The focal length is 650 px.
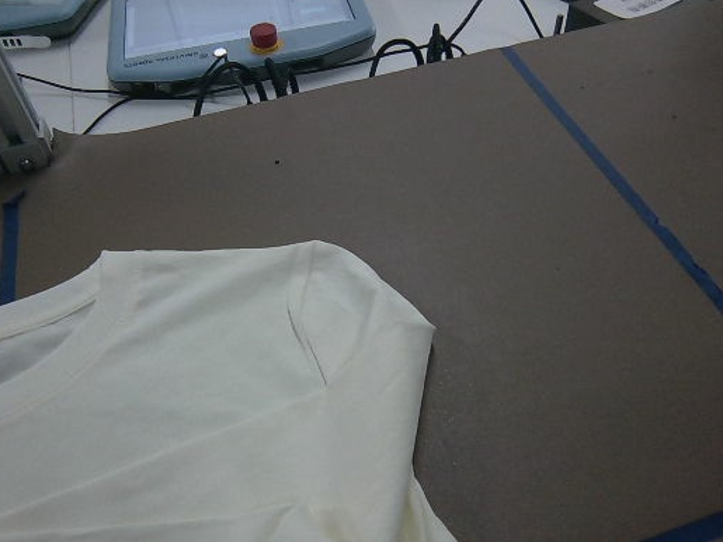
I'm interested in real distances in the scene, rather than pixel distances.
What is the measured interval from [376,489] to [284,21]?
60.9 centimetres

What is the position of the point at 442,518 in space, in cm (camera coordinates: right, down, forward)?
(3.8, 11.4, 29.7)

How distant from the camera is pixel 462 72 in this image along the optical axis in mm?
540

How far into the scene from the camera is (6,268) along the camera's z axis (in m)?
0.417

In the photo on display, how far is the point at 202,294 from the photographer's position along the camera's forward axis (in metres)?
0.394

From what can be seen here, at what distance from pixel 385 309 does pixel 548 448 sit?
117 mm

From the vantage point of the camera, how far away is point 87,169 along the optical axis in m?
0.480

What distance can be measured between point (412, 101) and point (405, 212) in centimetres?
12.6

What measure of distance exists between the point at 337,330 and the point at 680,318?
0.193 m

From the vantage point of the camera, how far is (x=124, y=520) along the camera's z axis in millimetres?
303

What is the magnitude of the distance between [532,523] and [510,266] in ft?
0.519

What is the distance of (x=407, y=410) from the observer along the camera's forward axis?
1.052 feet

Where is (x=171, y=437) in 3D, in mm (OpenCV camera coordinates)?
(-97, 85, 331)

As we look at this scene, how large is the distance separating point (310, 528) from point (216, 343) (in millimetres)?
122

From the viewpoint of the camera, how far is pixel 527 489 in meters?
0.304

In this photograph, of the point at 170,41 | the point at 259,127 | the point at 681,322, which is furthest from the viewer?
the point at 170,41

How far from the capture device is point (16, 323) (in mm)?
385

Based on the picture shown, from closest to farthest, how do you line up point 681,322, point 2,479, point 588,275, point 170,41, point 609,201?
point 2,479, point 681,322, point 588,275, point 609,201, point 170,41

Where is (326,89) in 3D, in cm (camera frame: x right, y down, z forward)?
(-2.8, -14.7, 53.5)

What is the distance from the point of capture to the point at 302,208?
44.2 centimetres

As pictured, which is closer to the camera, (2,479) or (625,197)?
(2,479)

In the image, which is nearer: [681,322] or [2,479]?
[2,479]
